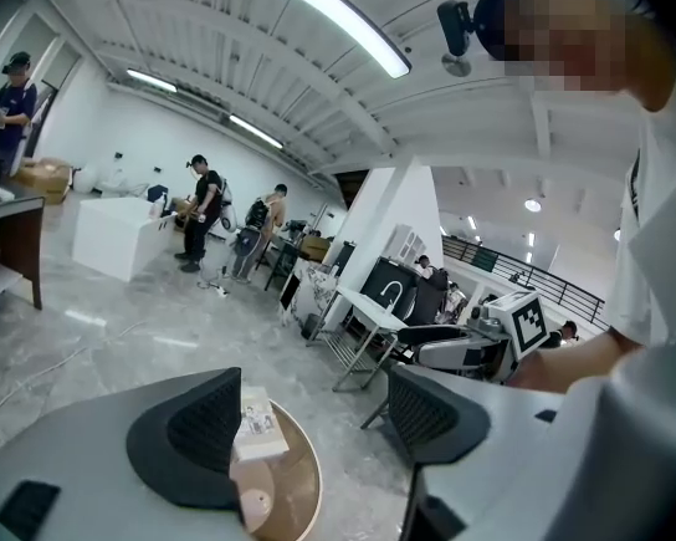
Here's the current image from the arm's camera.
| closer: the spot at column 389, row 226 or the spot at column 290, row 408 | The spot at column 290, row 408. |
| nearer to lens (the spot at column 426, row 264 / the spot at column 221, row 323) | The spot at column 221, row 323. |
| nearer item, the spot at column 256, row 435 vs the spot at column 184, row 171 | The spot at column 256, row 435. |
